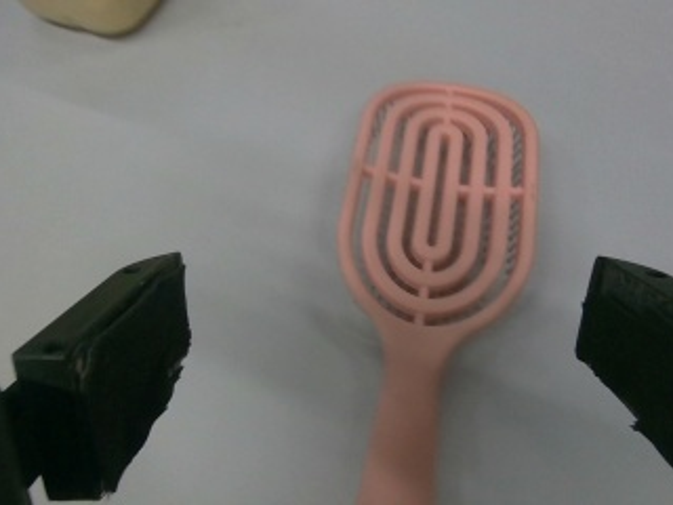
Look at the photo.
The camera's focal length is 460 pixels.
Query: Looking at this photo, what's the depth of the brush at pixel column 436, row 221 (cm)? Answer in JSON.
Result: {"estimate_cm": 18}
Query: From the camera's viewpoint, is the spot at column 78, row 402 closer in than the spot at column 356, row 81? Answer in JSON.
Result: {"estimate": true}
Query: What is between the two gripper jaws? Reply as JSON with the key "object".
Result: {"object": "hairbrush"}
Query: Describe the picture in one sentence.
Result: A pink hairbrush lies on a pale surface between two dark gripper jaws, with part of a yellowish object at the top left.
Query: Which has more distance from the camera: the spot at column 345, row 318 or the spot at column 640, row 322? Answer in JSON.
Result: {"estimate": "spot at column 345, row 318"}
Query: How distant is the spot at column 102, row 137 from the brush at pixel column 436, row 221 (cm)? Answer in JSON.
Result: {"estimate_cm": 18}
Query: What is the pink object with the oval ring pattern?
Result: It is a hairbrush with a vented back.
